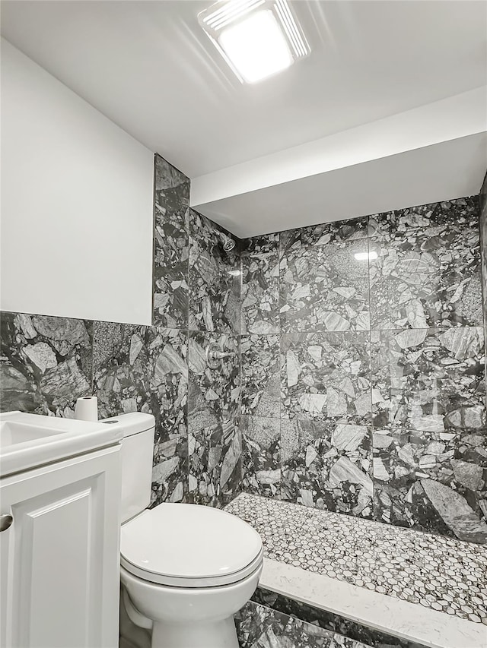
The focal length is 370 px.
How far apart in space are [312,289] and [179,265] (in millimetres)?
943

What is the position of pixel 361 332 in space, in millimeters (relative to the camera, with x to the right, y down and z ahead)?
(766, 54, 2383)

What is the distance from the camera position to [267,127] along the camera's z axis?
181 cm

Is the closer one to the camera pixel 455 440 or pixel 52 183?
pixel 52 183

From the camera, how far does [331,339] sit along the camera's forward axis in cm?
247

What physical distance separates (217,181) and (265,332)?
1.10 m

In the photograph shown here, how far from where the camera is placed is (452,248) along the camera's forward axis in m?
2.19

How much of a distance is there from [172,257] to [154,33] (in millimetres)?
1043

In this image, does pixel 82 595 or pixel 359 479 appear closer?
pixel 82 595

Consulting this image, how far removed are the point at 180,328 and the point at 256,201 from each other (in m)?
0.88

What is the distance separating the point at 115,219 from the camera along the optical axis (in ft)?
5.73

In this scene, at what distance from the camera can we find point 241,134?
6.13 ft

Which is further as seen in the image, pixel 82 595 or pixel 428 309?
pixel 428 309

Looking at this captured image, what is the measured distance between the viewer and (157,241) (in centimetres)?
201

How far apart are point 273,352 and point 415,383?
0.95 meters

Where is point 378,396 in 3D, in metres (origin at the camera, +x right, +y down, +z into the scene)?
(0.85, 0.45, 2.31)

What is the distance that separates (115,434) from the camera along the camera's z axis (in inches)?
42.4

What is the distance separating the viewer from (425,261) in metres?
2.24

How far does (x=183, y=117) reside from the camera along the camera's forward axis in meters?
1.73

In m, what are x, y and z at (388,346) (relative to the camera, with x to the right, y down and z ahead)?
(0.91, 0.14, 2.31)

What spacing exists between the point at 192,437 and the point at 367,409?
1.11 m

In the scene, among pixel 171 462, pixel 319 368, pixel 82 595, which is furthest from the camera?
pixel 319 368

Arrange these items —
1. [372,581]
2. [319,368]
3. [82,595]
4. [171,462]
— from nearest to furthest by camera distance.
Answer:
[82,595] → [372,581] → [171,462] → [319,368]
